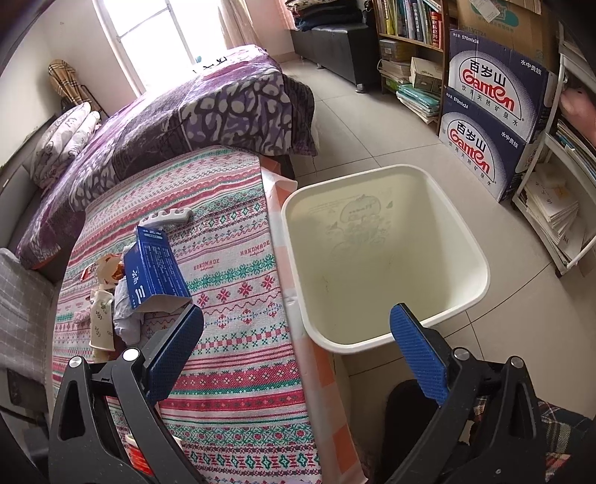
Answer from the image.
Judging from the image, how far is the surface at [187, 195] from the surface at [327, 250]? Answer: About 27.6 cm
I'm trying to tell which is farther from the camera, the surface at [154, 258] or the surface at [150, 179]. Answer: The surface at [150, 179]
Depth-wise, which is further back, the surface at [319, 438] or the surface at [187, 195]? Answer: The surface at [187, 195]
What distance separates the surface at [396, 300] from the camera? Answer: About 41.0 cm
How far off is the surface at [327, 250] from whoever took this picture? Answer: About 42.7 cm
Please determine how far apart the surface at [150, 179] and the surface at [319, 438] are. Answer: About 57.4 cm
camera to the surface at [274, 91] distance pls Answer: About 46.6 cm
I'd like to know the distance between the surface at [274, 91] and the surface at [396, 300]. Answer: About 54.3 cm
